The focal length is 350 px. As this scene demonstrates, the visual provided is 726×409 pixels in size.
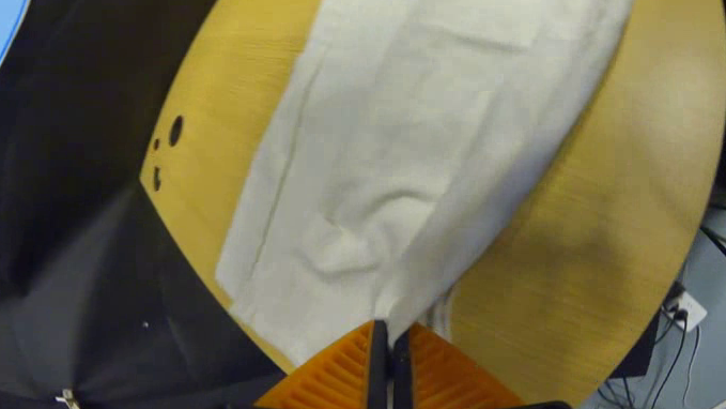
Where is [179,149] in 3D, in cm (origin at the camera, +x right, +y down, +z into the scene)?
(-28.6, -8.9, 46.8)

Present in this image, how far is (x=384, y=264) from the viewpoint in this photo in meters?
0.204

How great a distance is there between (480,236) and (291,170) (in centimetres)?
17.0

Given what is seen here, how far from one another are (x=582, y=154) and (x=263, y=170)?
10.21 inches

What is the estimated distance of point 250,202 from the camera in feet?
1.029

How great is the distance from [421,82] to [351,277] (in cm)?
15.1

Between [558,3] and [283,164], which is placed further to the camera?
[283,164]

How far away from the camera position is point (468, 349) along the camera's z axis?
6.95 inches

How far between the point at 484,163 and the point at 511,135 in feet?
0.073

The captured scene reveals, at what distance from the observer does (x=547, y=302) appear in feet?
0.507

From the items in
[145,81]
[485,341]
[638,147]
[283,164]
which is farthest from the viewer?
[145,81]

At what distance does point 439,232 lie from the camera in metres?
0.183

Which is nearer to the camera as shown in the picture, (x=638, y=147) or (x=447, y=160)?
(x=638, y=147)

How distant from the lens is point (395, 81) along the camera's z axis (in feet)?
0.719

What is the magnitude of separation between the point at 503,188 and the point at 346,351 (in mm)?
117

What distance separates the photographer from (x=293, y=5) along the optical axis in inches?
13.25

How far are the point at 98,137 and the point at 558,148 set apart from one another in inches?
26.41

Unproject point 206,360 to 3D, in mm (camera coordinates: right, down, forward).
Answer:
(-285, 324, 517)

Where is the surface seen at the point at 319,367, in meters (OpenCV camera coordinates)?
(-0.017, 0.067, 0.111)

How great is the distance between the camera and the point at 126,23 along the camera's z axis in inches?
15.39

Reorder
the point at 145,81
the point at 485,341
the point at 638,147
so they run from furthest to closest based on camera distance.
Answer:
the point at 145,81 > the point at 485,341 > the point at 638,147

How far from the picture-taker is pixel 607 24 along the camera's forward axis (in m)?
0.134

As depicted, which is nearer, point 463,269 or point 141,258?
point 463,269
